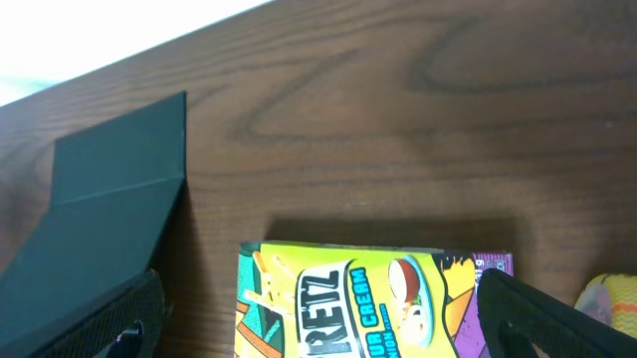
Sideways move to line up with the Pretz packet, please. (in cm) Return JSON. Positive means left.
Answer: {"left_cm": -1.1}
how far is the Pretz packet off the gripper line vertically in the hand cam
(in cm) Return JSON. Count down as positive.
Answer: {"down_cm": 5.7}
how far away is the Pretz packet from the camera in this shot
(in cm) Return JSON.
Answer: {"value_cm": 16.7}
